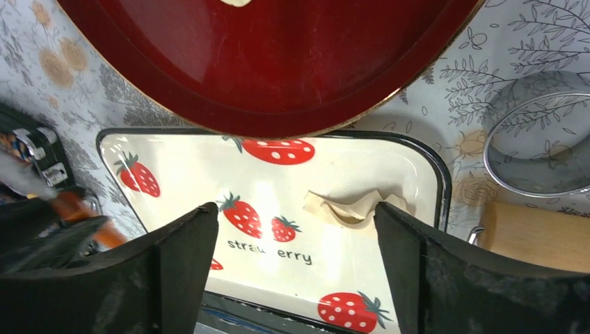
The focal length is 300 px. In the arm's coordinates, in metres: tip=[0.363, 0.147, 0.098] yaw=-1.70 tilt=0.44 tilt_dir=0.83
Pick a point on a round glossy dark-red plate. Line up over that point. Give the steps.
Round glossy dark-red plate: pixel (271, 69)
Going straight down, the gripper lands at: (338, 134)
Error right in the image ≈ -0.054 m
Error up in the image ≈ 0.036 m
Image right, in the arm's axes = (cos(yaw), sin(yaw)) = (cos(-1.70), sin(-1.70)) = (-0.129, -0.992)
Image up, in the arm's axes = (-sin(yaw), cos(yaw)) = (0.992, -0.129)
Move = error right · image right + error up · image up = -0.054 · (-0.129, -0.992) + 0.036 · (0.992, -0.129) = (0.043, 0.049) m
New position = tip + move = (0.363, 0.147) + (0.043, 0.049) = (0.406, 0.196) m
Length of the move = √(0.043² + 0.049²) = 0.065 m
Lined up before the move (within 0.02 m)? 0.065 ≥ 0.02, so no
